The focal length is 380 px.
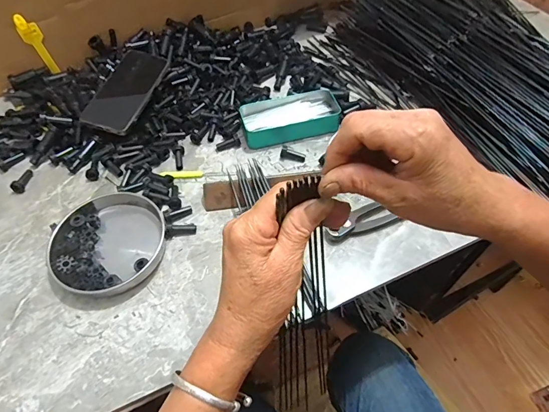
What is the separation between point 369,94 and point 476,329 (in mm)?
954

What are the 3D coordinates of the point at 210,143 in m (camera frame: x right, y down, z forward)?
(-0.102, -0.100, 0.597)

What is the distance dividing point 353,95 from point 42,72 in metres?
0.569

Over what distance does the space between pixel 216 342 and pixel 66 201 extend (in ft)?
1.287

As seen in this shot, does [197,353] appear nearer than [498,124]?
Yes

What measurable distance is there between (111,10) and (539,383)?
1477mm

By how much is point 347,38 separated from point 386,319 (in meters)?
0.832

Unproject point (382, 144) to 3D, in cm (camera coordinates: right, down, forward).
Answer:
(6.6, -3.8, 23.0)

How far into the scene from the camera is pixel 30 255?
48.5 cm

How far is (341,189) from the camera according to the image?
0.250m

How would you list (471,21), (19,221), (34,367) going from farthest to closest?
1. (471,21)
2. (19,221)
3. (34,367)

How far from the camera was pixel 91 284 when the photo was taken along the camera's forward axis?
0.441 m

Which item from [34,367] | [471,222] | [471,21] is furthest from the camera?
[471,21]

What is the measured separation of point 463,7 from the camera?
2.150 ft

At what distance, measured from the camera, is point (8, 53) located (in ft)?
2.142

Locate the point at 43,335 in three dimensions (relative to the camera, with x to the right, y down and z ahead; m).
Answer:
(-0.260, 0.146, 0.423)

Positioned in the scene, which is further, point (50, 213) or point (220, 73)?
point (220, 73)

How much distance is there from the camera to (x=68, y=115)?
0.622 m

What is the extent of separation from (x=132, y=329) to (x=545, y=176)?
563mm

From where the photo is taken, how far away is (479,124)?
22.10 inches

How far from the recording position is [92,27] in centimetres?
67.9

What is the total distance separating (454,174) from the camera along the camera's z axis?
22.9 centimetres

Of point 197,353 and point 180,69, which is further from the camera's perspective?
point 180,69
